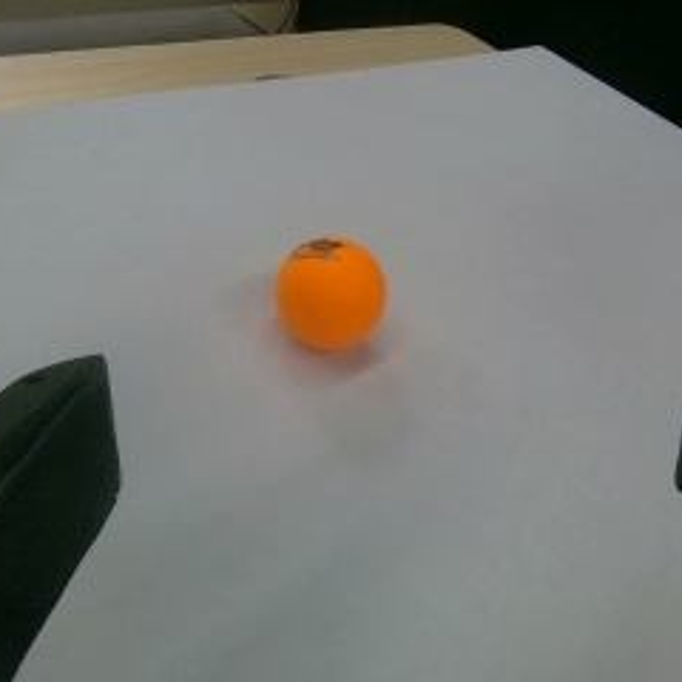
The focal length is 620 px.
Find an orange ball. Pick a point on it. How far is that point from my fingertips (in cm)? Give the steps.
Where the fingertips would meet: at (388, 382), depth ≈ 11.4 cm
Orange ball: at (328, 277), depth ≈ 20.6 cm
Forward = object depth − fingertip depth = 20.6 − 11.4 = 9.2 cm
Right of the fingertips ≈ -1.2 cm
Down from the fingertips ≈ -2.9 cm
Straight-line distance = √(forward² + right² + down²) = √(9.2² + (-1.2)² + (-2.9)²) = 9.7 cm
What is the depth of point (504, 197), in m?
0.34
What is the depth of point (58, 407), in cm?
7.8
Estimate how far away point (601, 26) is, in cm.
89.0
